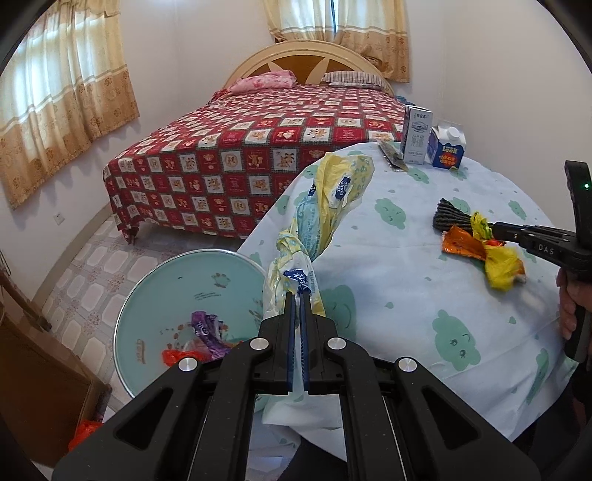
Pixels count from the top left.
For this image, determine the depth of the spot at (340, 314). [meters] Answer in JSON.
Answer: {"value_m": 0.198}
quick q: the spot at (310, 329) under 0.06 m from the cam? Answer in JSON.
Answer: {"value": false}
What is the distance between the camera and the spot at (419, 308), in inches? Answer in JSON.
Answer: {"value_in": 7.6}
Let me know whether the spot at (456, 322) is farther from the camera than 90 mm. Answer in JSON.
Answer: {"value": true}
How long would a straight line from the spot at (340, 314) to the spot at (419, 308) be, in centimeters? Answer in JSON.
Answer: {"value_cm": 8.0}
